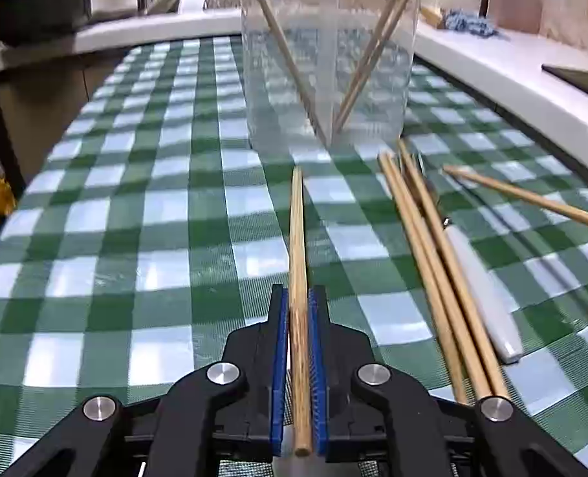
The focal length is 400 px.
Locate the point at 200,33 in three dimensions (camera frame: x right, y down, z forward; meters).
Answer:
(-0.180, -0.384, 0.670)

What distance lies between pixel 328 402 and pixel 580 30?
98.7cm

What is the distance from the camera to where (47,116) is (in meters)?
0.699

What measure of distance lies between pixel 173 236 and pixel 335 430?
0.198 meters

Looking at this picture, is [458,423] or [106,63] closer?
[458,423]

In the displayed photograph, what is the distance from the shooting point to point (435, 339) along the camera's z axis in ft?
0.603

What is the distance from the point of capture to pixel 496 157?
1.086 feet

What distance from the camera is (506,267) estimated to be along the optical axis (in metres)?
0.220

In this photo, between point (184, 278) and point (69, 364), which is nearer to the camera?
point (69, 364)

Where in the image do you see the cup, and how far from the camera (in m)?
[328, 54], 0.289 m

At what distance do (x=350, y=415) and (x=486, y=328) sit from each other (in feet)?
0.462

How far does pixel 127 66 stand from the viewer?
22.35 inches

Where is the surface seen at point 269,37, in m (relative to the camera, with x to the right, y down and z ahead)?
(-0.019, -0.150, 0.271)

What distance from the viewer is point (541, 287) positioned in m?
0.206

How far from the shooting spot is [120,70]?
54.7 centimetres

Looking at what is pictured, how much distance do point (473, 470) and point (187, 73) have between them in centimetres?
56.8

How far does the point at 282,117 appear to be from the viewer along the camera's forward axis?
31.2cm

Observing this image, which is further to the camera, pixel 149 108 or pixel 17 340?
pixel 149 108

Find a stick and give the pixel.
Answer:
(297, 229)
